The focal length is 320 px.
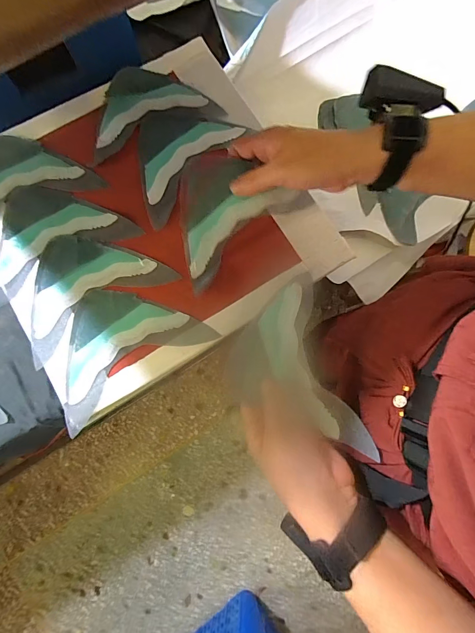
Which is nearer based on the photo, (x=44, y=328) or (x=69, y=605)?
(x=44, y=328)

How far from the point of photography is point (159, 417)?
3.748ft

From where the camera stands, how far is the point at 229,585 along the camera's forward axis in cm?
104.9

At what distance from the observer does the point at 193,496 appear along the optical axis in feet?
3.59

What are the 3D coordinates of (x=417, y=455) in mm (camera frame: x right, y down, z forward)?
(147, 113, 264)

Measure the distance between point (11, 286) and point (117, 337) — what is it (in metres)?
0.14

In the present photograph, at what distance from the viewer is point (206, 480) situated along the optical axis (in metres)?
1.10

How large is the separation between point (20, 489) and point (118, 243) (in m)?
1.13

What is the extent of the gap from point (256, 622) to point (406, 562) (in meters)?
0.97

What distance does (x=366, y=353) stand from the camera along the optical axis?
34.0cm

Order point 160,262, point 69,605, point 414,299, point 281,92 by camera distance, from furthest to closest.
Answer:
point 69,605
point 281,92
point 160,262
point 414,299

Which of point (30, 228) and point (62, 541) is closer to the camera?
point (30, 228)

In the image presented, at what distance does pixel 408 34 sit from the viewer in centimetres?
59.5

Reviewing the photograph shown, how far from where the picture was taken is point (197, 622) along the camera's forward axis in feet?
3.33

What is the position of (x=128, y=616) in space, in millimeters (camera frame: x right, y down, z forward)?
(-345, 947, 1026)

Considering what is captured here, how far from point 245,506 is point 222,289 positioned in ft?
3.21

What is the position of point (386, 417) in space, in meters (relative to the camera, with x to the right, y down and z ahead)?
(0.135, 0.091, 0.293)

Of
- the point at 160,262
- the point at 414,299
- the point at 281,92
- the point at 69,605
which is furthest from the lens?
the point at 69,605

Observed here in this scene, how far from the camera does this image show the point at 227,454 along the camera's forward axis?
44.15 inches

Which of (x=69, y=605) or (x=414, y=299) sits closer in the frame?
(x=414, y=299)

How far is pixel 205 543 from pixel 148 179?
1.14 meters

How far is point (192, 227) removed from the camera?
0.36 metres

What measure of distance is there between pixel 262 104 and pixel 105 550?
4.356 feet
